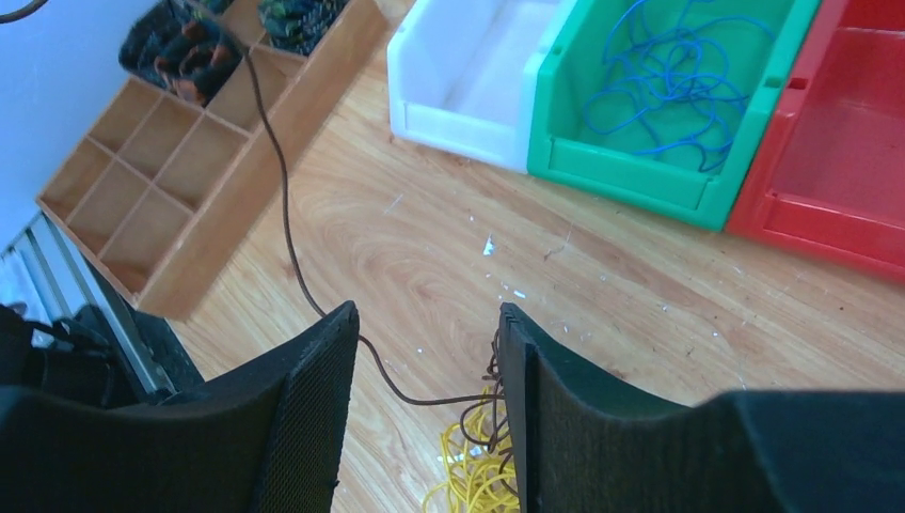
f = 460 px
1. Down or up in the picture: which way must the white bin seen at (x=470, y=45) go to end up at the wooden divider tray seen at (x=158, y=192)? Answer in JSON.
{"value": "down"}
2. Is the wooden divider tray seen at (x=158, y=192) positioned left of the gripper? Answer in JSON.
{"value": true}
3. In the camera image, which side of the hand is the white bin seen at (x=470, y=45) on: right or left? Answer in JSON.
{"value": "right"}
